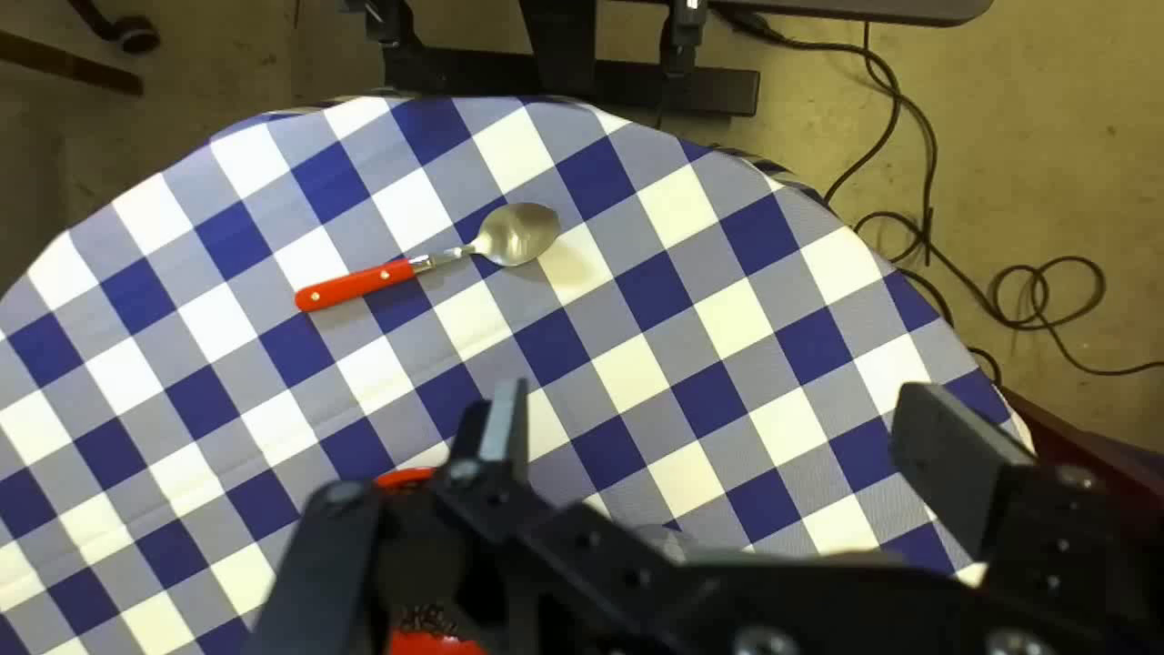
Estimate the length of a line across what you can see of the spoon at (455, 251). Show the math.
True span ≈ 18.8 cm
Edges: (294, 297), (557, 222)
Span in the image = √((557 - 294)² + (297 - 222)²) = 273 px
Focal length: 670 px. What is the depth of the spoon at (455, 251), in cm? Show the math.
Depth = focal length · true span / span in the image = 670 · 18.8 / 273 = 46.1 cm
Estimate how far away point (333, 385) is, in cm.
47.6
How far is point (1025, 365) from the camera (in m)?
1.275
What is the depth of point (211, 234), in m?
0.463
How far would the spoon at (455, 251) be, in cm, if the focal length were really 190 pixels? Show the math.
Depth = focal length · true span / span in the image = 190 · 18.8 / 273 = 13.1 cm
